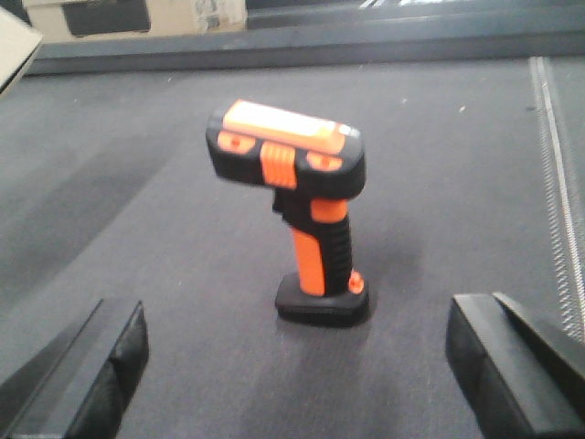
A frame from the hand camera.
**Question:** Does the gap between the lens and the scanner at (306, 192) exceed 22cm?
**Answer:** Yes.

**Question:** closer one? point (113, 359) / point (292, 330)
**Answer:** Point (113, 359).

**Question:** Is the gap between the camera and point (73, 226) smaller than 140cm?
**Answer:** Yes.

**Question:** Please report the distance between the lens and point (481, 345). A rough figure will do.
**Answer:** About 9cm.

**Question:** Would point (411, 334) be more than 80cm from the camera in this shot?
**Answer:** No.

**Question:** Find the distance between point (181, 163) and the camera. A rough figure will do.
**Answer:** About 67cm.

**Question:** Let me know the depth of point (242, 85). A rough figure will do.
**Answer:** About 91cm.

